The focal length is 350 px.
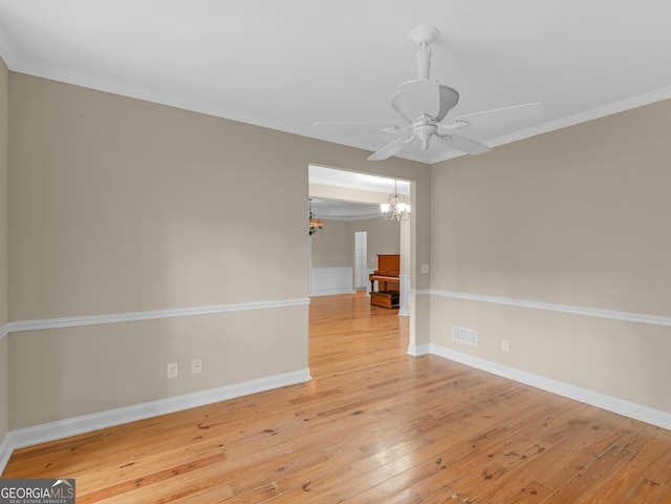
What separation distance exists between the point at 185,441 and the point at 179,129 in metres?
2.46

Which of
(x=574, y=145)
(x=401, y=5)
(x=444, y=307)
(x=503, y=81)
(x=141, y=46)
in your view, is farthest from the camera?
(x=444, y=307)

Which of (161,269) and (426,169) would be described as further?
(426,169)

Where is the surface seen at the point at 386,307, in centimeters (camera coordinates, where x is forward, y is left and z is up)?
(860, -123, -134)

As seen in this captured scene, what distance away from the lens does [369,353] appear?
473 centimetres

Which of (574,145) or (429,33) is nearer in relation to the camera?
(429,33)

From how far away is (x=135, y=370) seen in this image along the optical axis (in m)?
2.83

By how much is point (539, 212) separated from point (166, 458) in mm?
3835

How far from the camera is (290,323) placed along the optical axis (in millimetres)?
3629

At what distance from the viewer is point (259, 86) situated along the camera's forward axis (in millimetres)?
2768

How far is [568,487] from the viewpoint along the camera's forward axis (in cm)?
204

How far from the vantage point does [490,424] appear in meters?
2.78

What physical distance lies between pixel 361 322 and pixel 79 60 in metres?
5.55

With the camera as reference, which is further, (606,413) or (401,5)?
(606,413)

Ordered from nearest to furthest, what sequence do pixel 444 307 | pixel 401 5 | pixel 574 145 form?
pixel 401 5, pixel 574 145, pixel 444 307

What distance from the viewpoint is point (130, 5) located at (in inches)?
73.5

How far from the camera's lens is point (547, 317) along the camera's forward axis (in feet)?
11.6

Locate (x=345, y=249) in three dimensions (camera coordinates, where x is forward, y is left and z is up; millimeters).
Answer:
(11680, -328, 86)

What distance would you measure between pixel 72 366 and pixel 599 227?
14.5 ft

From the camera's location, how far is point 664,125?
279 cm

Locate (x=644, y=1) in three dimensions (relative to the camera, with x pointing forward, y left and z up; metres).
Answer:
(1.79, -1.56, 1.27)

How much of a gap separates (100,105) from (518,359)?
14.7 ft

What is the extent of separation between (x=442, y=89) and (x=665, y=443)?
9.55ft
